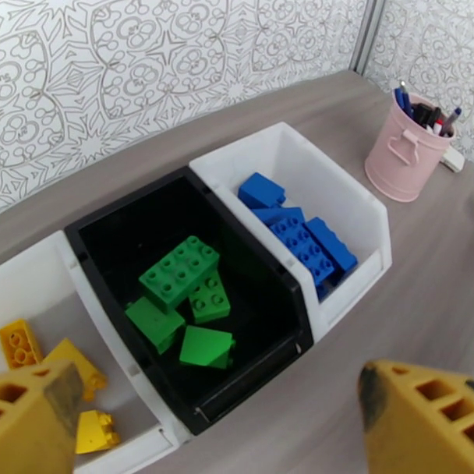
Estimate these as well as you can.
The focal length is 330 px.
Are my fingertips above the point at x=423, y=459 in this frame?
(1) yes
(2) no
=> (1) yes
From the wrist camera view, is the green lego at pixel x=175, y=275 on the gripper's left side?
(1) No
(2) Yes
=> (2) Yes
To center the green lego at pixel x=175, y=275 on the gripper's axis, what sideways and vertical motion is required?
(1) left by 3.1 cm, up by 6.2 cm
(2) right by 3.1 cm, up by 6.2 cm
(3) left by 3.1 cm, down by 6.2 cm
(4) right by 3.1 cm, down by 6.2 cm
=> (3) left by 3.1 cm, down by 6.2 cm
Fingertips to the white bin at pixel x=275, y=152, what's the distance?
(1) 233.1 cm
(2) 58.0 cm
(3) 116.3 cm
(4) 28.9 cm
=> (4) 28.9 cm
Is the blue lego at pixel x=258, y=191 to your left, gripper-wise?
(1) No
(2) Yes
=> (1) No
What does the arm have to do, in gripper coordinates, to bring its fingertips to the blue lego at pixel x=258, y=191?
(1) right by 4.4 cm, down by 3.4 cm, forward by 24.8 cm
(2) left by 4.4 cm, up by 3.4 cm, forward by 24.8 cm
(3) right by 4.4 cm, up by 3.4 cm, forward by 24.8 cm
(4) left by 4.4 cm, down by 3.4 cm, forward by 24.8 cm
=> (1) right by 4.4 cm, down by 3.4 cm, forward by 24.8 cm
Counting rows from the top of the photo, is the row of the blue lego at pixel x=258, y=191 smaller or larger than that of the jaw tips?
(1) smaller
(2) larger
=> (1) smaller
